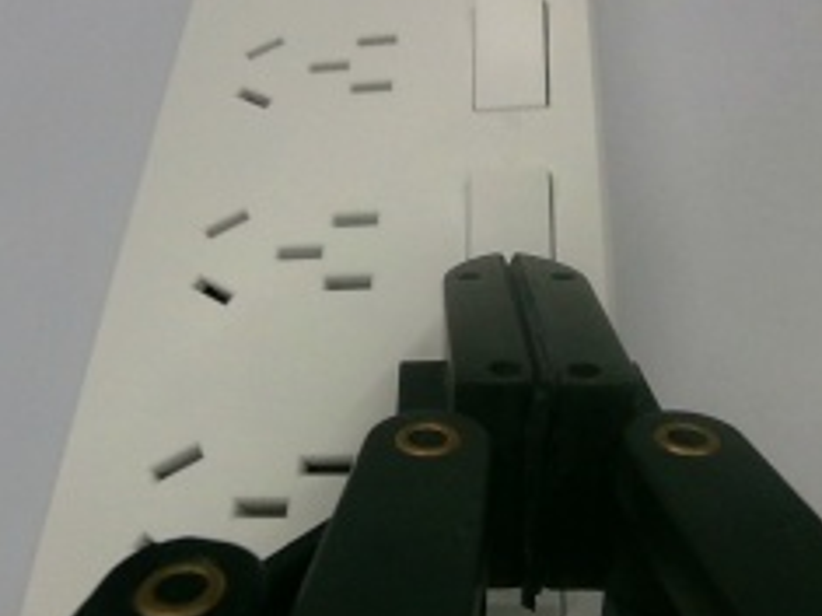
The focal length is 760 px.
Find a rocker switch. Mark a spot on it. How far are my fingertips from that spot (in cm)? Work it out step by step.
Where the fingertips would meet: at (522, 370), depth ≈ 11.2 cm
Rocker switch: at (508, 211), depth ≈ 13.0 cm
Forward = object depth − fingertip depth = 13.0 − 11.2 = 1.8 cm
Right of the fingertips ≈ -0.1 cm
Down from the fingertips ≈ -2.7 cm
Straight-line distance = √(forward² + right² + down²) = √(1.8² + (-0.1)² + (-2.7)²) = 3.2 cm
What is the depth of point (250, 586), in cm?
6.2
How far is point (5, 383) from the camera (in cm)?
15.7
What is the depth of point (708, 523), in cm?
6.6
